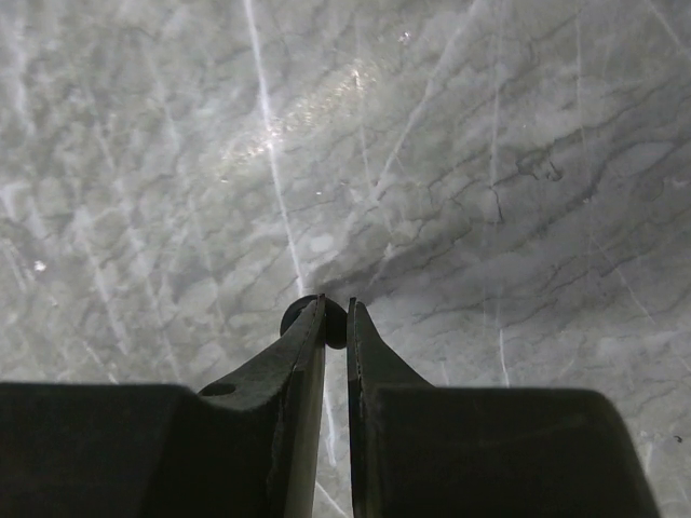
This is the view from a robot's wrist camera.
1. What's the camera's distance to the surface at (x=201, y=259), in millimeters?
Somewhere near 179 millimeters.
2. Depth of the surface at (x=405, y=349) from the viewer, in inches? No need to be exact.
The depth is 7 inches.
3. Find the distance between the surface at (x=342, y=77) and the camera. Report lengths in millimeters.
Around 134 millimeters.
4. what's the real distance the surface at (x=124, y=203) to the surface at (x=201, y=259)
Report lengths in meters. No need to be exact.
Around 0.04 meters, point to point.
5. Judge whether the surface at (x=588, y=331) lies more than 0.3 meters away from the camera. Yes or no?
no
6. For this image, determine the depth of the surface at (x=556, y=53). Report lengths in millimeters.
It's 116 millimeters away.
